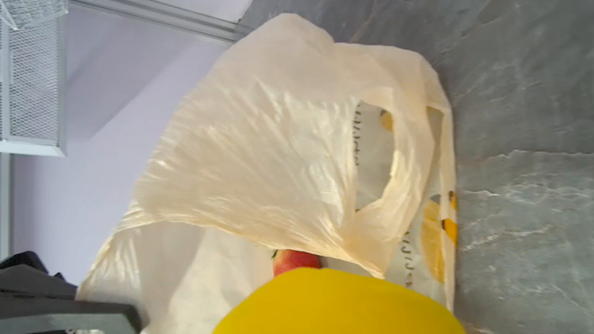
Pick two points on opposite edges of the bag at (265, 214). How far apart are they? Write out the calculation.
Physical span: about 22.9 cm
Edges: (105, 300), (451, 116)
Span in pixels = sqrt((451 - 105)^2 + (300 - 116)^2) = 392 px
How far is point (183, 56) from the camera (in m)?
0.70
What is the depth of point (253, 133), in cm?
16.3
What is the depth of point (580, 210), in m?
0.17
